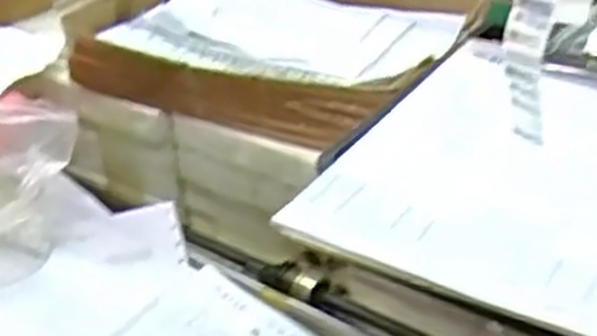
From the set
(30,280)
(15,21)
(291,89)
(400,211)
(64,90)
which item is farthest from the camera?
(15,21)

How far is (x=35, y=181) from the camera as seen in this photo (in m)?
0.67

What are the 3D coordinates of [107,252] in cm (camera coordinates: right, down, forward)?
(-14.5, 6.4, 67.3)

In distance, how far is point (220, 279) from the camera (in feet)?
2.01

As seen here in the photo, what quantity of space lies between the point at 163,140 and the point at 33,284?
0.21 meters

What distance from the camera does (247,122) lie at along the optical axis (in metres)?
0.77

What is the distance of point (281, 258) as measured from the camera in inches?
31.73

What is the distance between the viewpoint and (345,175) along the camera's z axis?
0.56m

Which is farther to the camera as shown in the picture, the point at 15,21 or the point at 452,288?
the point at 15,21

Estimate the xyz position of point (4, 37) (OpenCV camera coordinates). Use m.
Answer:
(-0.320, -0.142, 0.955)

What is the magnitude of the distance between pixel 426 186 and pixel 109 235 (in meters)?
0.26

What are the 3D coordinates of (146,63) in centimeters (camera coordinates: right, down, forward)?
(-14.0, -9.7, 81.3)

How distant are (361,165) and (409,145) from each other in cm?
4.0

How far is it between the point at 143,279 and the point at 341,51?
32.8cm

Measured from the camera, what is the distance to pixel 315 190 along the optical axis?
1.784 ft

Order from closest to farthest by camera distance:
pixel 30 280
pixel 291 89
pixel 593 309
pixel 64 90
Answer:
pixel 593 309, pixel 30 280, pixel 291 89, pixel 64 90

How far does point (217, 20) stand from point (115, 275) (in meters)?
0.34

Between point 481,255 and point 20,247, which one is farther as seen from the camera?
point 20,247

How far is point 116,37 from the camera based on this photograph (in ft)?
2.75

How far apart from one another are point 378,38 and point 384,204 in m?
0.36

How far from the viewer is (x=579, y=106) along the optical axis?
0.62 meters

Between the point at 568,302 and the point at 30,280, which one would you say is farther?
the point at 30,280

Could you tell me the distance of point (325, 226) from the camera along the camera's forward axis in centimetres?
52.2
